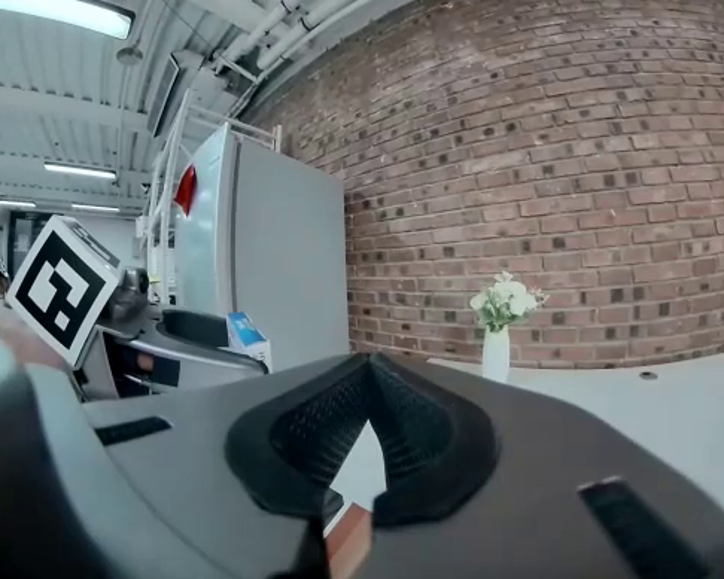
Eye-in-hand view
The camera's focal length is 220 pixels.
Q: In three-dimensional space, how far apart are point x=215, y=229 and point x=352, y=185? Round it. Write numbers in words.
A: sixty-seven centimetres
Q: Point x=350, y=252 or point x=472, y=232: which one is nearer the camera?
A: point x=472, y=232
Q: Distance from camera: which is greater, point x=334, y=200 or point x=215, y=229?
A: point x=334, y=200
Q: depth from camera for point x=352, y=185
Round it. Write numbers in words.
A: ninety-seven centimetres
Q: If I'm looking through this camera, how far away is point x=434, y=146? Round it. Write numbers in words.
A: seventy-two centimetres
Q: In this picture, how far from the camera is point x=513, y=165? Round it. Write numbers in words.
A: fifty-eight centimetres
